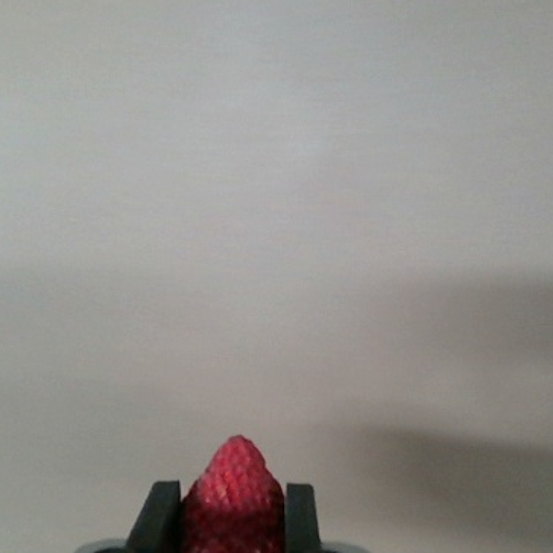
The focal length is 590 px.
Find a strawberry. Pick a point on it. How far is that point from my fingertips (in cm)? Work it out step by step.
Where the fingertips would meet: at (235, 518), depth ≈ 16.4 cm
Strawberry: at (234, 503), depth ≈ 14.5 cm
Ahead = object depth - fingertip depth = 14.5 - 16.4 = -1.9 cm
Right of the fingertips ≈ 0.1 cm
Down from the fingertips ≈ -1.1 cm
Distance = sqrt(ahead^2 + right^2 + down^2) = sqrt((-1.9)^2 + 0.1^2 + (-1.1)^2) = 2.2 cm
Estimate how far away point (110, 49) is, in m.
0.256
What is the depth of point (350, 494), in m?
0.254
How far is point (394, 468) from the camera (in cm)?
24.6
